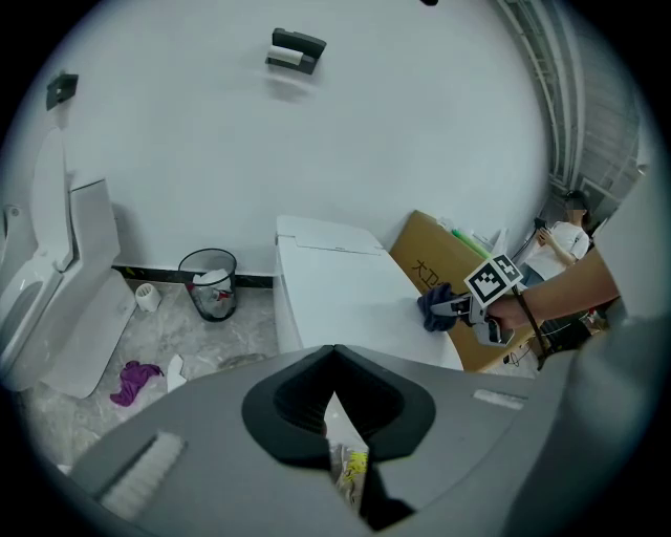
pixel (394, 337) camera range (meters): 0.292
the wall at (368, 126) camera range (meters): 0.498
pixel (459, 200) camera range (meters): 0.869
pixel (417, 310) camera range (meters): 0.379
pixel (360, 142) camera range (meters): 0.536
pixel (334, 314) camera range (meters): 0.288
